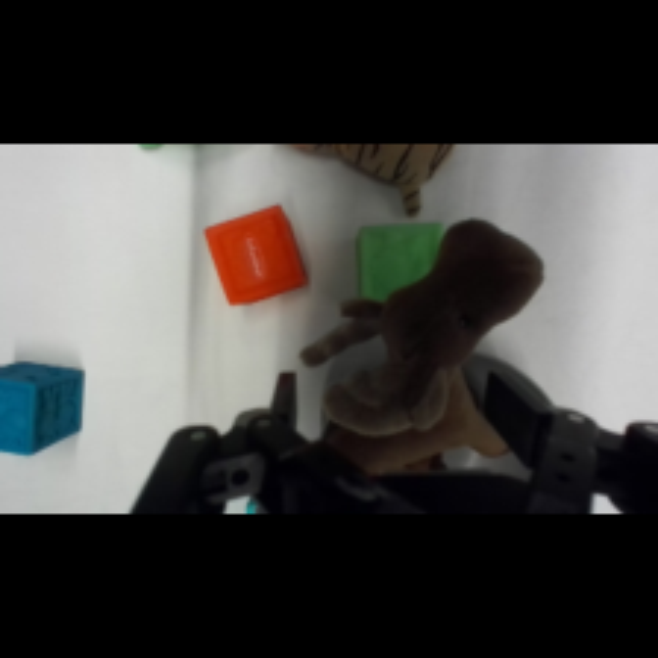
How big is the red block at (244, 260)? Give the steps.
Real size: about 5.6 cm
Opposite edges: (216, 270), (294, 244)
Size in the image = sqrt((294 - 216)^2 + (270 - 244)^2) = 82 px
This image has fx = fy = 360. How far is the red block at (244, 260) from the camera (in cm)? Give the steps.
Distance from the camera = focal length * real size / size in the image = 360 * 5.6 / 82 = 24.6 cm
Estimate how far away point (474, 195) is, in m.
0.283
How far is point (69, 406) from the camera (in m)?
0.294
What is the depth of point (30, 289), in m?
0.299
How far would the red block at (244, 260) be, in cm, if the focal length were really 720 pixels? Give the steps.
Distance from the camera = focal length * real size / size in the image = 720 * 5.6 / 82 = 49.2 cm
